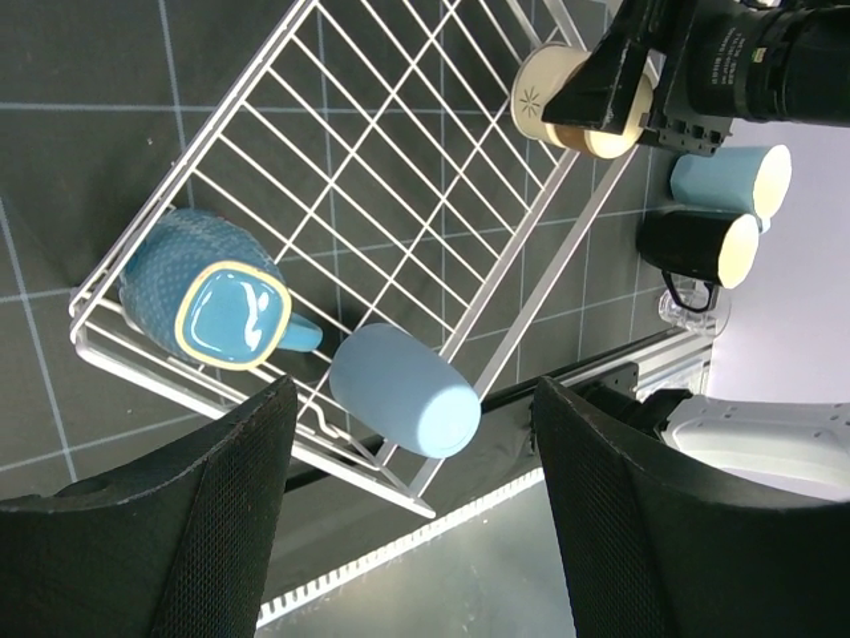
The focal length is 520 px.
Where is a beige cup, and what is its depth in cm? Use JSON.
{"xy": [547, 69], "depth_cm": 40.2}
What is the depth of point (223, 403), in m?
0.402
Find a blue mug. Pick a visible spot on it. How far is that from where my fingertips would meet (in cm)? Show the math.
Where the fingertips would meet: pixel (414, 385), depth: about 14.9 cm
Blue mug: pixel (202, 289), depth: about 22.9 cm
Forward = object depth - fingertip depth = 22.9 - 14.9 = 8.0 cm
Right of the fingertips: about -9.5 cm
Down from the fingertips: about -3.3 cm
Total distance = sqrt(forward^2 + right^2 + down^2) = sqrt(8.0^2 + (-9.5)^2 + (-3.3)^2) = 12.9 cm
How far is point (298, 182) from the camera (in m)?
0.392
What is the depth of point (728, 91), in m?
0.294
